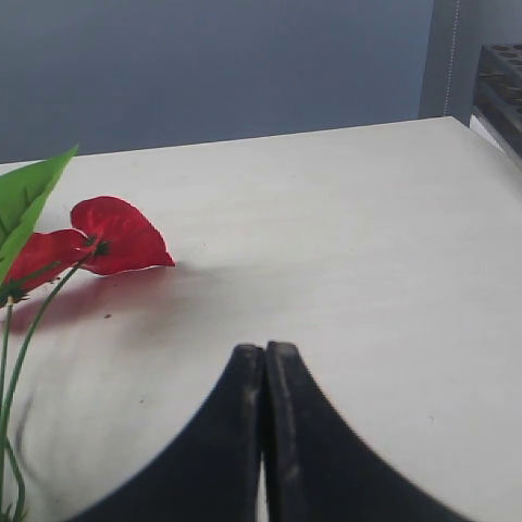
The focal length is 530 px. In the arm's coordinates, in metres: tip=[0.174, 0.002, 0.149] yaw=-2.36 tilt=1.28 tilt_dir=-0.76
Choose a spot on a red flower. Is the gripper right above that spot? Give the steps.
Red flower: pixel (112, 233)
Where the gripper would land: below the image
Gap right in the image ~ -0.122 m
Gap up in the image ~ 0.243 m
Image right, in the arm's axes = (cos(yaw), sin(yaw)) = (cos(-2.36), sin(-2.36)) = (-0.710, -0.704)
Image up, in the arm's axes = (-sin(yaw), cos(yaw)) = (0.704, -0.710)
Move = gap right * image right + gap up * image up = -0.122 * (-0.710, -0.704) + 0.243 * (0.704, -0.710) = (0.258, -0.087) m
New position = tip + move = (0.174, 0.002) + (0.258, -0.087) = (0.432, -0.085) m
Distance to move = sqrt(0.258**2 + (-0.087)**2) = 0.272 m
Lined up (within 0.02 m)? 0.272 >= 0.02, so no
